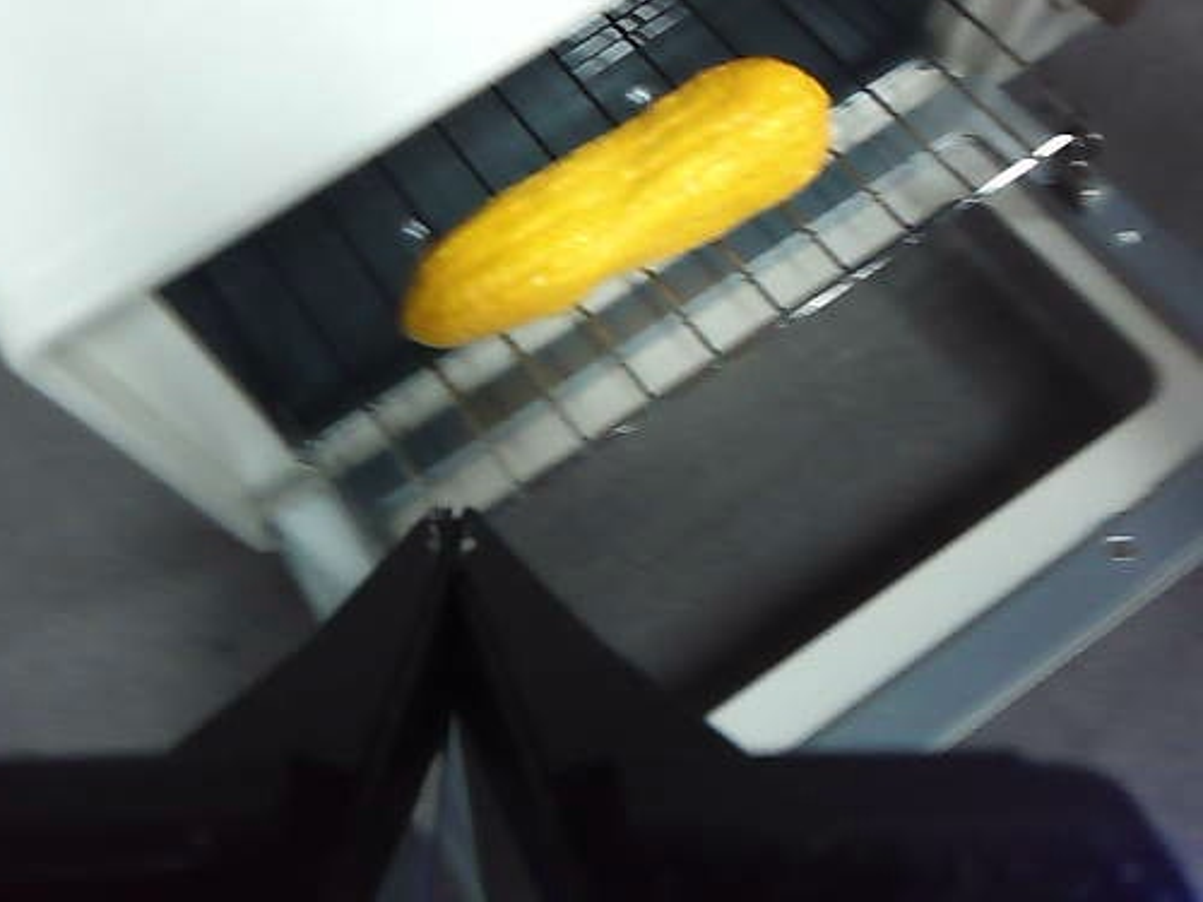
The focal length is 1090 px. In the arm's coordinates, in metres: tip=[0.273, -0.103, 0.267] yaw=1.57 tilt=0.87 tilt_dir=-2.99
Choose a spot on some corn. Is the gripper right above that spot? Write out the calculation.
Corn: pixel (735, 143)
Spot straight below the gripper: (595, 805)
Offset right in the picture ~ 0.055 m
Offset up in the picture ~ 0.149 m
Picture right, in the arm's axes = (cos(yaw), sin(yaw)) = (cos(1.57), sin(1.57)) = (0.001, 1.000)
Picture up, in the arm's axes = (-sin(yaw), cos(yaw)) = (-1.000, 0.001)
Move = offset right * picture right + offset up * picture up = 0.055 * (0.001, 1.000) + 0.149 * (-1.000, 0.001) = (-0.149, 0.055) m
Target = tip + move = (0.273, -0.103) + (-0.149, 0.055) = (0.124, -0.048) m
Distance to move = sqrt((-0.149)**2 + 0.055**2) = 0.159 m
Lined up (within 0.02 m)? 0.159 >= 0.02, so no
